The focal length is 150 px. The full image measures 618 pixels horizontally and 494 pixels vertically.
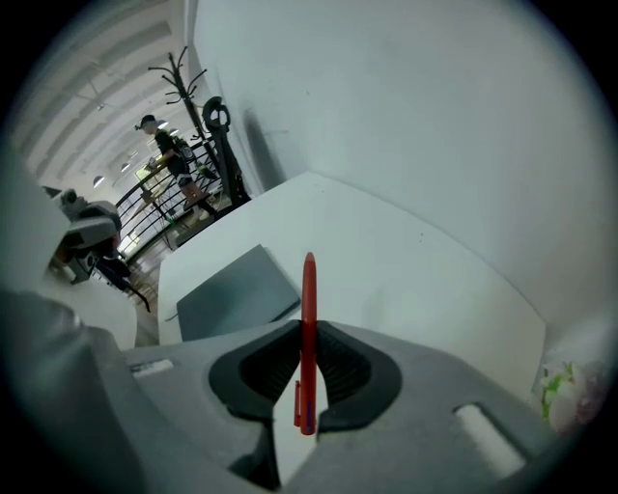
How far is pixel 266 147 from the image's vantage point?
2.378 feet

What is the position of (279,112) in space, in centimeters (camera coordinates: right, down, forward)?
(-12.3, -52.5, 45.1)

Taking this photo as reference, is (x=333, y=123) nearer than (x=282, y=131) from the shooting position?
Yes

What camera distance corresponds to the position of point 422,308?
18.2cm

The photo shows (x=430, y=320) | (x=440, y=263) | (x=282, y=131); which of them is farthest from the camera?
(x=282, y=131)

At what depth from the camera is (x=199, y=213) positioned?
209.1 centimetres

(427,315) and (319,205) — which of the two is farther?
(319,205)

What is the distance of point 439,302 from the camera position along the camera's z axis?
17.9 centimetres

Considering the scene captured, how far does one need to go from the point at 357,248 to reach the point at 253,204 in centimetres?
34.7

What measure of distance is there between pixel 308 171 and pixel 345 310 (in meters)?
0.51

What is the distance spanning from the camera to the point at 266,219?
0.37 meters

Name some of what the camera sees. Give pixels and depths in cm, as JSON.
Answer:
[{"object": "red pen", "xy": [308, 289], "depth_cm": 12.2}]

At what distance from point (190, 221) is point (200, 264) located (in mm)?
2520

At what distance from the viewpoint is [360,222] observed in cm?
31.2

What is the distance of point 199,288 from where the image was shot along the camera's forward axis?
249 millimetres

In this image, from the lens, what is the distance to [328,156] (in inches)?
16.42

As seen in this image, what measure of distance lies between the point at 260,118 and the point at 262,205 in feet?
1.85

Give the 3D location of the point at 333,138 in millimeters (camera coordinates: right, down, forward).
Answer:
(65, -303, 357)
